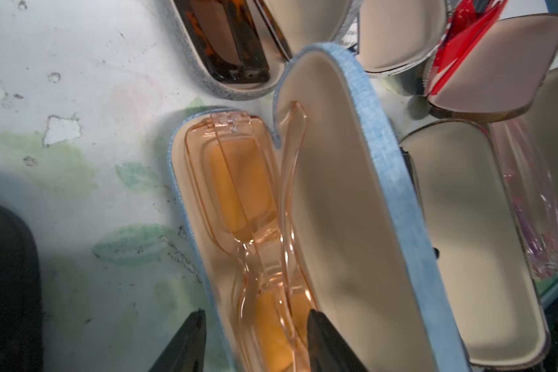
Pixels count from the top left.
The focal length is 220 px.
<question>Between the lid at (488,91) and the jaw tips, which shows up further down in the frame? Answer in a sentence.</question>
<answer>The jaw tips are further down in the frame.</answer>
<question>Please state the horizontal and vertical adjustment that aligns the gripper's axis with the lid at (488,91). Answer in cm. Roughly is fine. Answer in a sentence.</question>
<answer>The gripper should go 18 cm to the right and 7 cm up.</answer>
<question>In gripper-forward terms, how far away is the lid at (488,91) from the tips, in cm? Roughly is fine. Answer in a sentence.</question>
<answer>The remaining forward travel before the fingers are even with the lid at (488,91) is 12 cm.</answer>
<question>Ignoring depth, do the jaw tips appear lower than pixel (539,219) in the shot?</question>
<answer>Yes.</answer>
